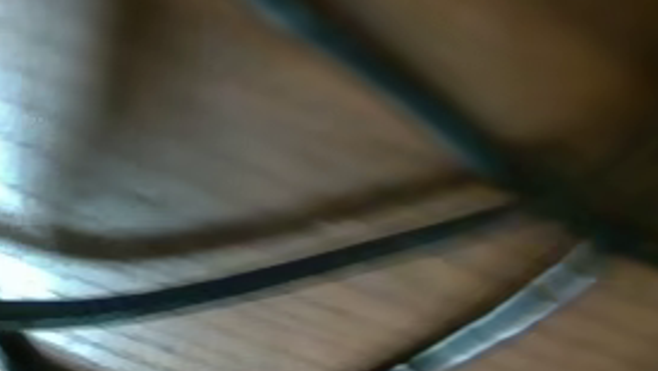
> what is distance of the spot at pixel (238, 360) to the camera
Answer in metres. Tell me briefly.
Estimated at 0.139 meters.
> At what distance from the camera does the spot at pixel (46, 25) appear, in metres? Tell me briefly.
Its depth is about 0.111 meters.
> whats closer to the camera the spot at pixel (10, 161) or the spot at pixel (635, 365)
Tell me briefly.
Closer: the spot at pixel (10, 161)
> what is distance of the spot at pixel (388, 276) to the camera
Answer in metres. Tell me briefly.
Estimated at 0.137 meters.
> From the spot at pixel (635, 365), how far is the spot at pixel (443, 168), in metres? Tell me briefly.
I'd say 0.057 meters.
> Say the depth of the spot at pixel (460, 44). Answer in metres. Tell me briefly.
I'd estimate 0.124 meters.
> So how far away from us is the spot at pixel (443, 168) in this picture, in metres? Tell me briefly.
Depth: 0.131 meters.
